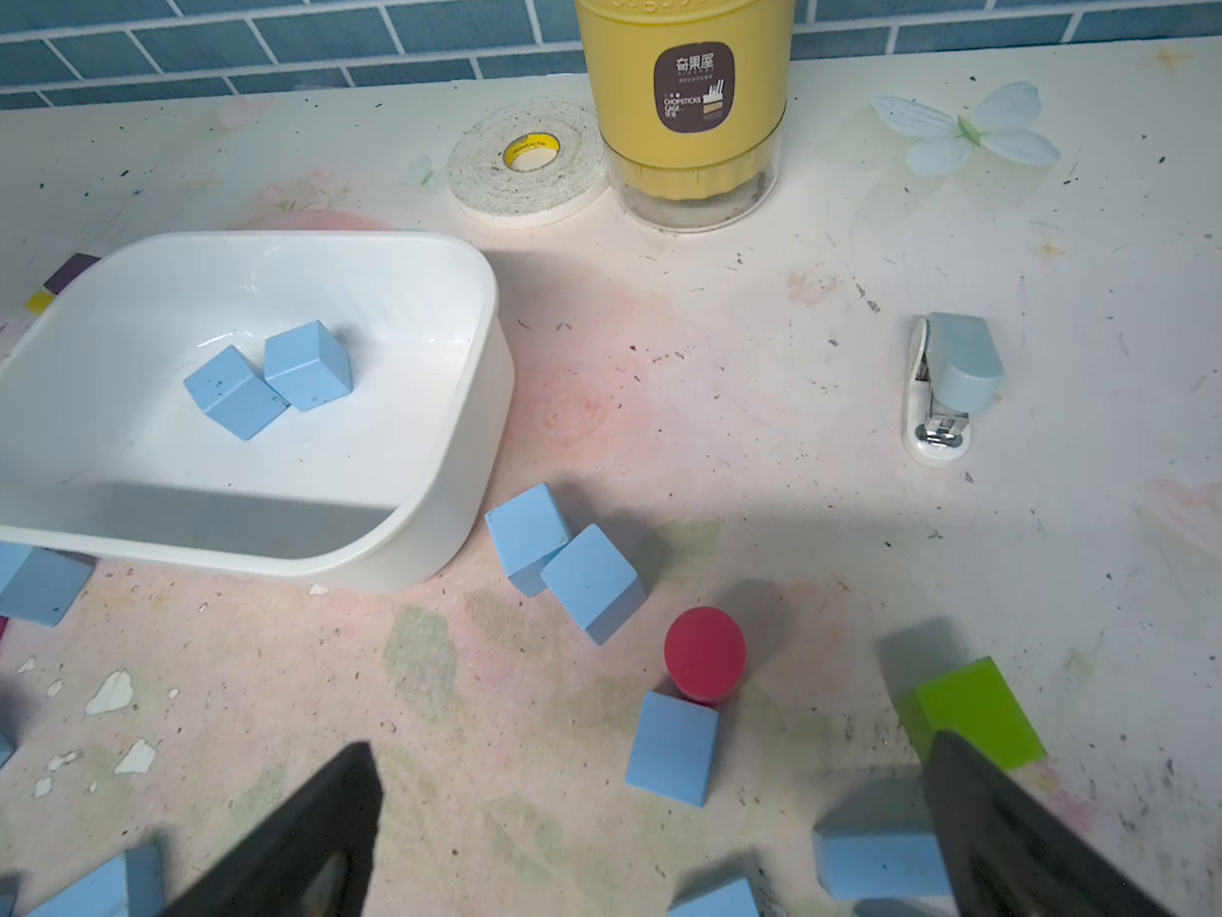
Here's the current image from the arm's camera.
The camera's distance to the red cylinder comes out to 20.2 cm.
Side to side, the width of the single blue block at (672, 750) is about 2.9 cm.
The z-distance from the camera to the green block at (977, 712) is 18.3 cm.
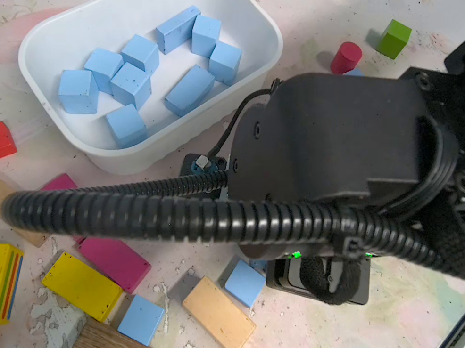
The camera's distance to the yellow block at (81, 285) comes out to 26.8 cm.
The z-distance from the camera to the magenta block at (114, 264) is 27.9 cm.
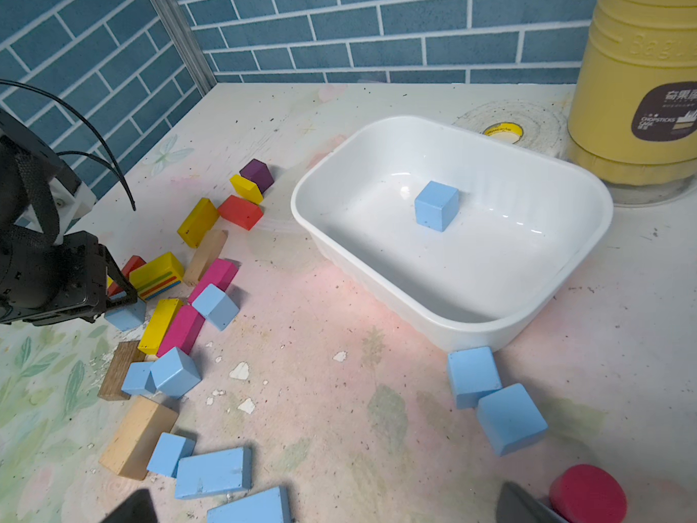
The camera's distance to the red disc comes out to 18.8 cm.
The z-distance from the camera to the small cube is 30.1 cm.
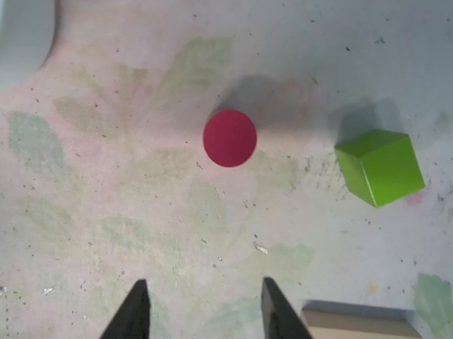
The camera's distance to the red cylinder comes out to 15.0 cm.
